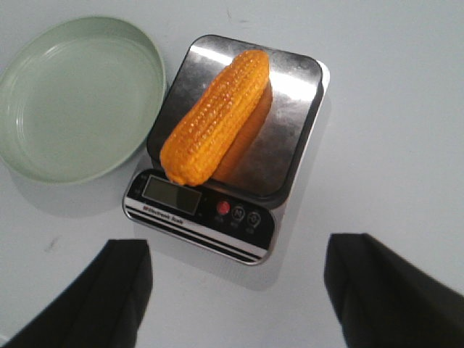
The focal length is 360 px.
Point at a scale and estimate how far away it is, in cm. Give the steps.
Location: (230, 215)
Endpoints: (158, 114), (297, 168)
Apparent size = √((297 - 158)² + (168 - 114)²) = 149 px
True size ≈ 14.1 cm
Distance from the camera = focal length · true size / apparent size = 360 · 14.1 / 149 = 34.1 cm
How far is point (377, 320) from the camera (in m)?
0.08
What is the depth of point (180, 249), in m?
0.34
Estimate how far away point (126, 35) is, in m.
0.41
